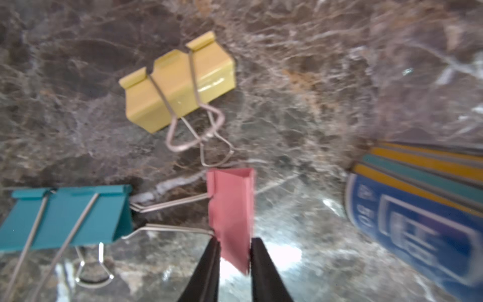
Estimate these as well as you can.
Q: Turn this picture through a full turn: is the yellow clip at (146, 110) then on the left or right of it?
A: left
Q: Suppose a haze effect is added that grows stronger toward the top of the picture; which of the yellow clip at (146, 110) or the teal clip at (108, 221) looks hazier?
A: the yellow clip
Q: If this image were split down the middle into two tiles, which tile would hold the teal clip at (108, 221), right or left?
A: left
